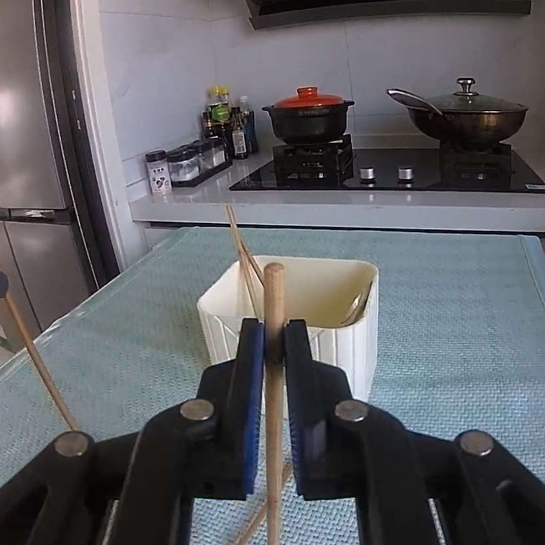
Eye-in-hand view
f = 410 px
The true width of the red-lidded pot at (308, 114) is 8.1 in.
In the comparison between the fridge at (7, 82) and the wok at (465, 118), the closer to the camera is the wok.
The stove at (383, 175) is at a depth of 36.8 in.
